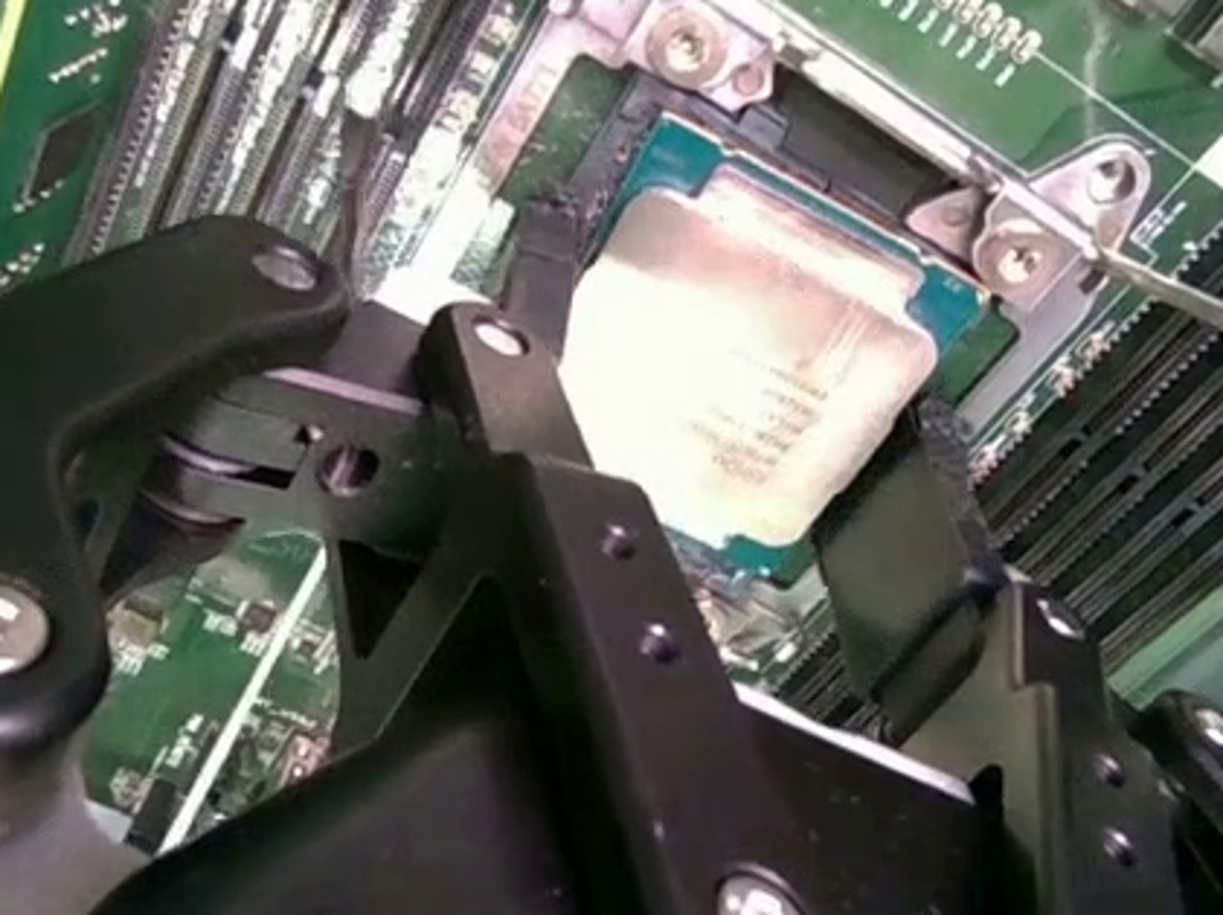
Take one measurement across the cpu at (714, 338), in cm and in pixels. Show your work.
True size ≈ 4.0 cm
Endpoints: (590, 268), (880, 433)
Size in pixels = √((880 - 590)² + (433 - 268)²) = 334 px
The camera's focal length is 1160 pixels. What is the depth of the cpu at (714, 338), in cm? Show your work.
Depth = focal length × true size / size in pixels = 1160 × 4.0 / 334 = 13.9 cm
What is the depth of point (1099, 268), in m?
0.135
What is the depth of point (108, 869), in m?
0.063
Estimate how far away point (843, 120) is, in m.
0.133
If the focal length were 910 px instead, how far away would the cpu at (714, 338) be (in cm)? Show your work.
Depth = focal length × true size / size in pixels = 910 × 4.0 / 334 = 10.9 cm
